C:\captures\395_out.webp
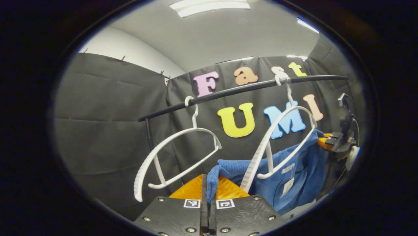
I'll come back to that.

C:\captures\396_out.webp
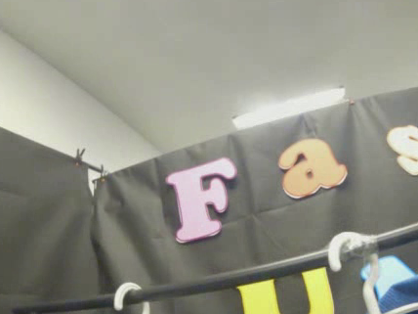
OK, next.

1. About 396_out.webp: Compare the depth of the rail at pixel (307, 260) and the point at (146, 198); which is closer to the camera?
the rail at pixel (307, 260)
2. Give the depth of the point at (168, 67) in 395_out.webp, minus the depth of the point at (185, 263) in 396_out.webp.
80.3 cm
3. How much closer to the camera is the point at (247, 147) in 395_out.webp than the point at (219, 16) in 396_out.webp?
129.0 cm
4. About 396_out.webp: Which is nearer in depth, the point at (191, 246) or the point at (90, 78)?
the point at (191, 246)
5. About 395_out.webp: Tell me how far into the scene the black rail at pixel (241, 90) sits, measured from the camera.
22.9 cm
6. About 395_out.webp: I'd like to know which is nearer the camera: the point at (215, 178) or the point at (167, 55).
the point at (215, 178)
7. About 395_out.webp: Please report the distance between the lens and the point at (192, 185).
9.5 cm
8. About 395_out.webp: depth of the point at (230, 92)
23.7 cm
